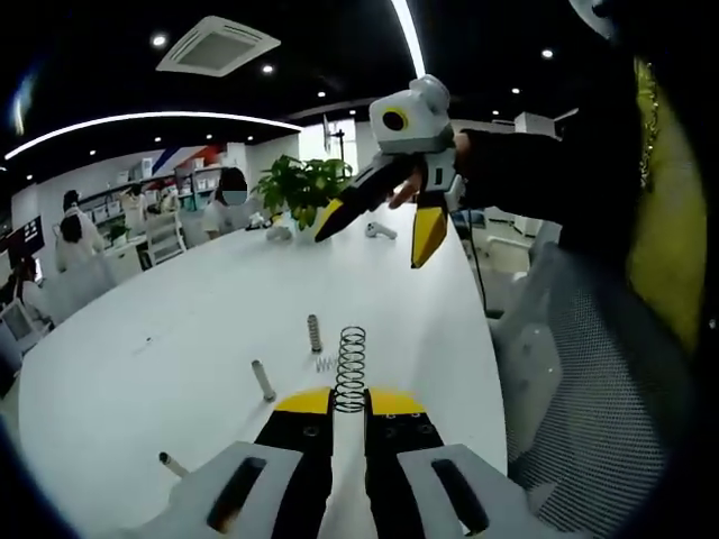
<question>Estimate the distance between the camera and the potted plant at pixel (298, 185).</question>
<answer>28.6 inches.</answer>
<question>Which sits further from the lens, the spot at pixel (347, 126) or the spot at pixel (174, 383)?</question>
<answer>The spot at pixel (347, 126).</answer>
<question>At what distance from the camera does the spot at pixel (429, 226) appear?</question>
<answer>6.9 inches.</answer>
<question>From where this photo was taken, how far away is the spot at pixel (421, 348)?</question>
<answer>12.4 inches.</answer>
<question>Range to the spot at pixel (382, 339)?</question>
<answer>13.4 inches.</answer>
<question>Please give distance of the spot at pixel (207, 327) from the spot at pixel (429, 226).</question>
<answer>16.1 inches.</answer>
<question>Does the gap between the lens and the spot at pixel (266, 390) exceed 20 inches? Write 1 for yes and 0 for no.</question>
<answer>0</answer>
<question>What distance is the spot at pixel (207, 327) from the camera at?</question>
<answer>14.9 inches.</answer>
